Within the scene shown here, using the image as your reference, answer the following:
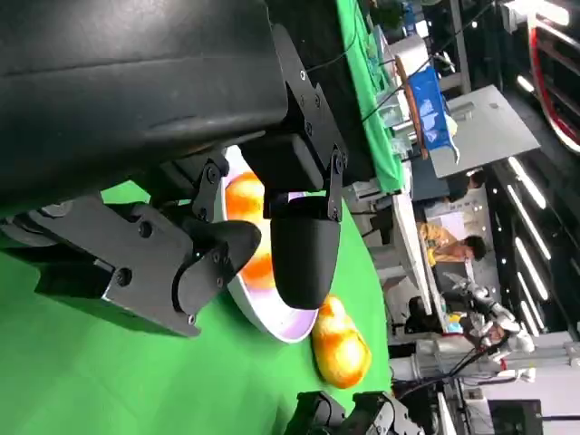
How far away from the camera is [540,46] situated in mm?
5239

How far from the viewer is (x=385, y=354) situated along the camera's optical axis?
0.704 meters

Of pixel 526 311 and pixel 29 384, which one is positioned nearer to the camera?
pixel 29 384

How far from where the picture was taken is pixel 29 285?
14.4cm

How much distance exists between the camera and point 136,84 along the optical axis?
0.200ft

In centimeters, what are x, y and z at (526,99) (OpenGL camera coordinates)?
(360.3, 187.4, -550.6)

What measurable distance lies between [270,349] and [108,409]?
16.6cm

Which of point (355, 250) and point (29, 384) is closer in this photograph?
point (29, 384)

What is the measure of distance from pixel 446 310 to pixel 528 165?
3.706 m

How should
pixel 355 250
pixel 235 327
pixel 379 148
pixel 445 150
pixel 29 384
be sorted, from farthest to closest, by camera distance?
pixel 445 150
pixel 379 148
pixel 355 250
pixel 235 327
pixel 29 384

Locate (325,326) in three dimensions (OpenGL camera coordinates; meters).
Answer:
(0.034, -0.120, -0.396)

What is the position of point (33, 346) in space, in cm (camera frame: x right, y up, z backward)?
(-10.4, -5.1, -14.0)

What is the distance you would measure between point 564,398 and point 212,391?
357.9cm

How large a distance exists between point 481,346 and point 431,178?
1.282m

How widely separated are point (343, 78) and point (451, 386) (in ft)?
7.754

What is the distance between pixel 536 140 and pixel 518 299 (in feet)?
15.417

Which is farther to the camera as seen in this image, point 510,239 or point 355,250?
point 510,239

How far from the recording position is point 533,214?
5.184m

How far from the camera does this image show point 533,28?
5156 mm

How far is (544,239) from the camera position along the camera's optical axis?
16.637 feet

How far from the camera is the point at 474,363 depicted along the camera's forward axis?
222.1cm

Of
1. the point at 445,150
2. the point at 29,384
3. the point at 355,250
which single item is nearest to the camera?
the point at 29,384

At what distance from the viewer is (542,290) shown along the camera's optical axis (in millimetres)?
4965
